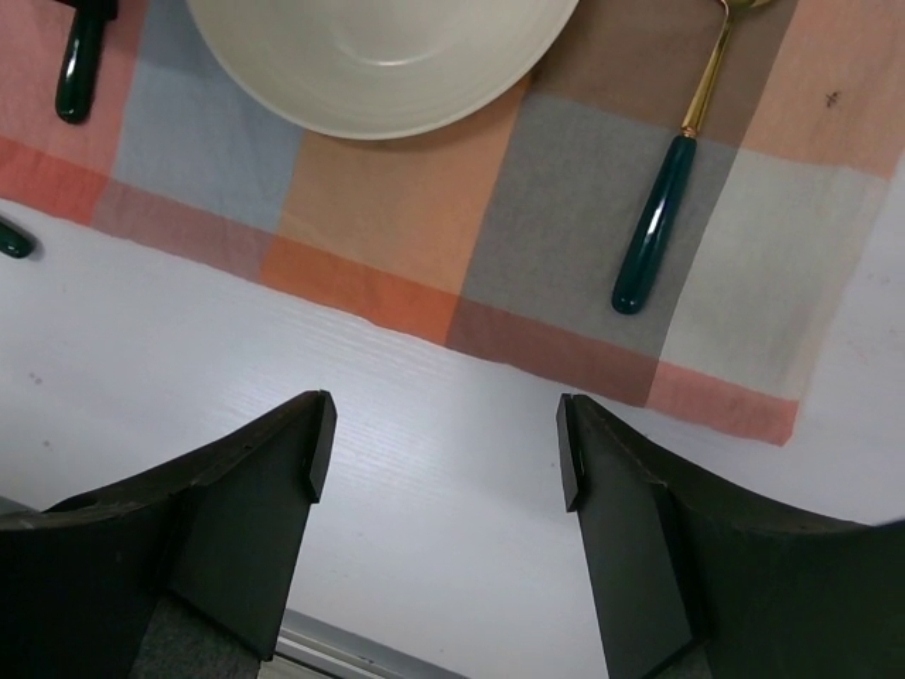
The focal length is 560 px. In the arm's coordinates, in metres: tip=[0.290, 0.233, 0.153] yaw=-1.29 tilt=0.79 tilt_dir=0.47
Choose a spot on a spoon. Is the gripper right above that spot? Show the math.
Spoon: pixel (642, 260)
Going straight down, the gripper lands at: (502, 348)
Error right in the image ≈ 0.064 m
Error up in the image ≈ 0.043 m
Image right, in the arm's axes = (cos(yaw), sin(yaw)) = (cos(-1.29), sin(-1.29)) = (0.277, -0.961)
Image up, in the arm's axes = (-sin(yaw), cos(yaw)) = (0.961, 0.277)
Move = error right * image right + error up * image up = 0.064 * (0.277, -0.961) + 0.043 * (0.961, 0.277) = (0.059, -0.050) m
Target = tip + move = (0.290, 0.233) + (0.059, -0.050) = (0.349, 0.183) m
Distance to move = sqrt(0.059^2 + (-0.050)^2) = 0.077 m
Lined up (within 0.02 m)? 0.077 >= 0.02, so no
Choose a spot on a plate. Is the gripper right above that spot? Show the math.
Plate: pixel (357, 70)
Going straight down, the gripper lands at: (502, 348)
Error right in the image ≈ -0.072 m
Error up in the image ≈ 0.136 m
Image right, in the arm's axes = (cos(yaw), sin(yaw)) = (cos(-1.29), sin(-1.29)) = (0.277, -0.961)
Image up, in the arm's axes = (-sin(yaw), cos(yaw)) = (0.961, 0.277)
Move = error right * image right + error up * image up = -0.072 * (0.277, -0.961) + 0.136 * (0.961, 0.277) = (0.111, 0.107) m
Target = tip + move = (0.290, 0.233) + (0.111, 0.107) = (0.401, 0.340) m
Distance to move = sqrt(0.111^2 + 0.107^2) = 0.154 m
Lined up (within 0.02 m)? 0.154 >= 0.02, so no
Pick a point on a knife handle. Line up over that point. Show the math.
Knife handle: pixel (86, 34)
Going straight down, the gripper lands at: (502, 348)
Error right in the image ≈ -0.218 m
Error up in the image ≈ 0.161 m
Image right, in the arm's axes = (cos(yaw), sin(yaw)) = (cos(-1.29), sin(-1.29)) = (0.277, -0.961)
Image up, in the arm's axes = (-sin(yaw), cos(yaw)) = (0.961, 0.277)
Move = error right * image right + error up * image up = -0.218 * (0.277, -0.961) + 0.161 * (0.961, 0.277) = (0.094, 0.254) m
Target = tip + move = (0.290, 0.233) + (0.094, 0.254) = (0.384, 0.487) m
Distance to move = sqrt(0.094^2 + 0.254^2) = 0.271 m
Lined up before moving (within 0.02 m)? 0.271 >= 0.02, so no
